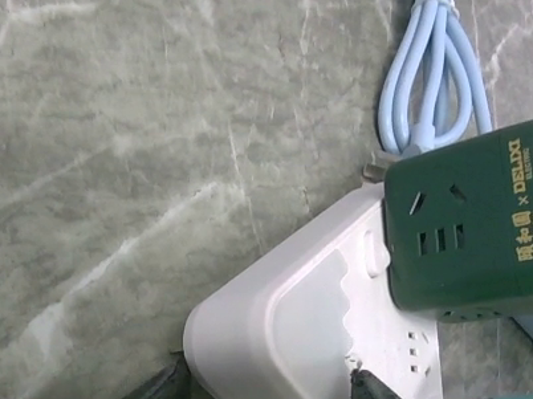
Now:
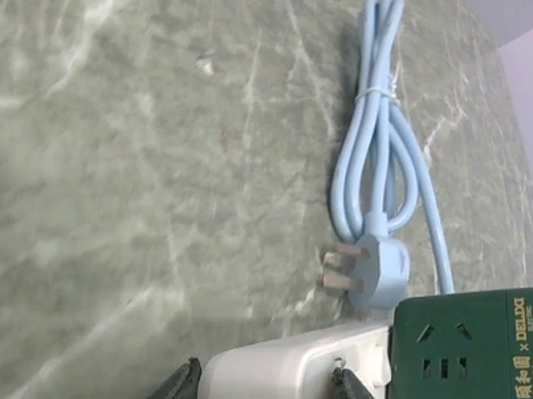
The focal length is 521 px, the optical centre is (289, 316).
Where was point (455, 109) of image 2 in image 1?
[530, 15]
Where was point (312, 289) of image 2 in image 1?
hidden
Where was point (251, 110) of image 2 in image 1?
[308, 15]
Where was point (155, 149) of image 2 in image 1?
[216, 52]
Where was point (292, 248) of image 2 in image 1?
[348, 153]
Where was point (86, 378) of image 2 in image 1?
[160, 256]
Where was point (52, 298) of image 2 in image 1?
[129, 185]
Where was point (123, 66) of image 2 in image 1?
out of view
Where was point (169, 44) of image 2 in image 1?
out of view
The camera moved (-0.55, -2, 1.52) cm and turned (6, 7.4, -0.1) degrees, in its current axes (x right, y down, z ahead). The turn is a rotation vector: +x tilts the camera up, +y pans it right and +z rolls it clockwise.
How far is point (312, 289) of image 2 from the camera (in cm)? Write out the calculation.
Same point in image 1: hidden, so can't triangulate
Depth ≈ 24.4 cm
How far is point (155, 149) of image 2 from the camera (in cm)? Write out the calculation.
Same point in image 1: (216, 52)
Lens distortion: small
With the camera's turn undone = (216, 52) rotated by (-6, -7.4, 0.1) degrees = (151, 111)
Disparity in y = 111 - 149 = -38 px
Pixels from centre = 111 - 316 = -205 px
Depth = (focal length · move down - pixels from centre · move ahead) / disparity = (521 · (-2) - (-205) · 1.52) / (-38) = (-1042 - (-311.6)) / (-38) = -730.4 / (-38) = 19.2 cm
